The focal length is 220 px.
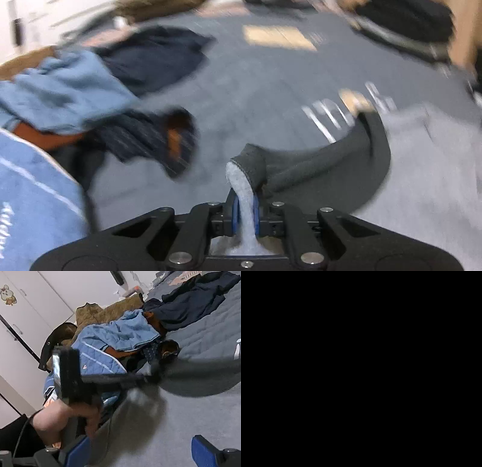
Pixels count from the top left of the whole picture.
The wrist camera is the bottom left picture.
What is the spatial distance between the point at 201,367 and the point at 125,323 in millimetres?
335

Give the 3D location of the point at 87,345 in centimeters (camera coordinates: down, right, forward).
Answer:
(-7.8, -11.0, 72.5)

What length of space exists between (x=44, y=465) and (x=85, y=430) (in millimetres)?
288

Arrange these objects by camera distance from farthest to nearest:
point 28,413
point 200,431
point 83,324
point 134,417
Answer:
point 28,413 > point 83,324 > point 134,417 > point 200,431

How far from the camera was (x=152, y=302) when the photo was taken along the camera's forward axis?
91.2cm

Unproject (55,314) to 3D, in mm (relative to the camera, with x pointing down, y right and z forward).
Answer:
(-628, -744, 2410)

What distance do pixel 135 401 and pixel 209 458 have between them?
366 mm

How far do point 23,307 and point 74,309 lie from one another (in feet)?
2.10

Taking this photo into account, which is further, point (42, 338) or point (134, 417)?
point (42, 338)

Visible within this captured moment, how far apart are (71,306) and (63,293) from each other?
0.656ft

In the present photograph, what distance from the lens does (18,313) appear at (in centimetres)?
206.9

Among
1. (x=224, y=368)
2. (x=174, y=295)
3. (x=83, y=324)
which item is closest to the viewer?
(x=224, y=368)

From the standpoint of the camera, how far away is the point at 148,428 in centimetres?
37.8

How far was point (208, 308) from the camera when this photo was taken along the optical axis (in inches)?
24.65

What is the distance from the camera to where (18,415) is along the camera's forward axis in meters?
2.26

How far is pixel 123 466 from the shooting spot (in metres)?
0.34

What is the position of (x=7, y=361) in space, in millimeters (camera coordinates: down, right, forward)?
(-90, -1080, 1923)

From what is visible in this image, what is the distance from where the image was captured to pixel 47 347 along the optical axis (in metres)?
1.13

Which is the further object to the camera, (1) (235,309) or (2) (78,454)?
(1) (235,309)

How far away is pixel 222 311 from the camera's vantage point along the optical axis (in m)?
0.57

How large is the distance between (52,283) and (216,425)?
8.498 ft

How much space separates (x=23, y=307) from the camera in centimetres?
212.9

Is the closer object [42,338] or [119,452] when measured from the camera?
[119,452]
